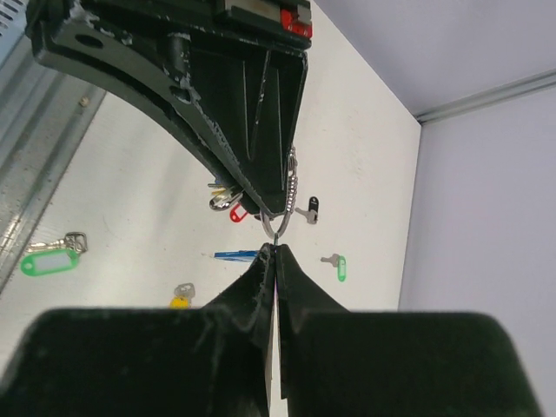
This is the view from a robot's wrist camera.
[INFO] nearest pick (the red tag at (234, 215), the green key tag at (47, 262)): the green key tag
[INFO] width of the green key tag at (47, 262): 2.2 cm
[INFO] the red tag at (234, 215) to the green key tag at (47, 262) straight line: 23.8 cm
